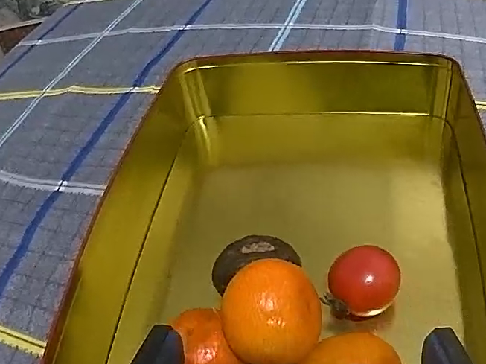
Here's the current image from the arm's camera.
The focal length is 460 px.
> If a person looks straight into the lens, is the dark brown fruit at pixel (275, 245) on their right side relative to the red tomato at pixel (362, 279)?
Yes.
> If the red tomato at pixel (362, 279) should be pushed toward the dark brown fruit at pixel (275, 245), do the fingers go on its left or right side in the camera image?
Right.
